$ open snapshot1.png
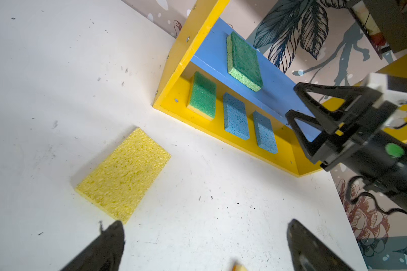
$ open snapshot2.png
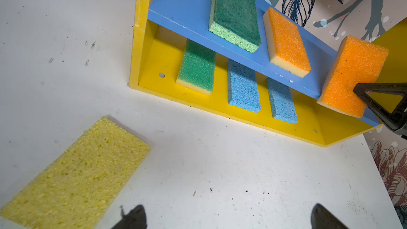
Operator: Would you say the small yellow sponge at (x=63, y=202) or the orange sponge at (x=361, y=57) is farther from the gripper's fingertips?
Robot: The orange sponge.
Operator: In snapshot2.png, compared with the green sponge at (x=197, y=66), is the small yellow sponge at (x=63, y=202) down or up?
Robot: Down.
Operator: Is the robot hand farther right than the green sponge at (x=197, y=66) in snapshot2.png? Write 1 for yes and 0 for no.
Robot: 1
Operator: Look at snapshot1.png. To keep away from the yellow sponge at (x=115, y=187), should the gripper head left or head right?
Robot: Right.
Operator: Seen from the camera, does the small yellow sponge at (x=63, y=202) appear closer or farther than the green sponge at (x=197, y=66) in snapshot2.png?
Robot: Closer.
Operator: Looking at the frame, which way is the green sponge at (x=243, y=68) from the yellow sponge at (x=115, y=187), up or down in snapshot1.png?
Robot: Up.
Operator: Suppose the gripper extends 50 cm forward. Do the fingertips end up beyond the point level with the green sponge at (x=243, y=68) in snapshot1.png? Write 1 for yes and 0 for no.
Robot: 1
